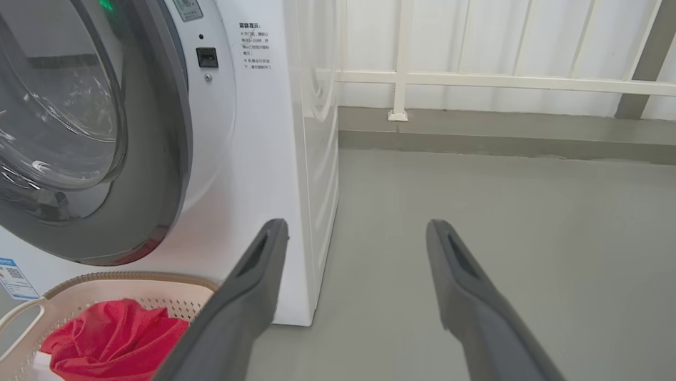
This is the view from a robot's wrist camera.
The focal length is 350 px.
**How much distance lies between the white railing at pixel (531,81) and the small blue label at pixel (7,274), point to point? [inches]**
61.4

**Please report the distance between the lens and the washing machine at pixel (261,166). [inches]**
17.9

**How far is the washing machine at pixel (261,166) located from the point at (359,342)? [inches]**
14.5

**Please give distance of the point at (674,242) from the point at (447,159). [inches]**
25.9

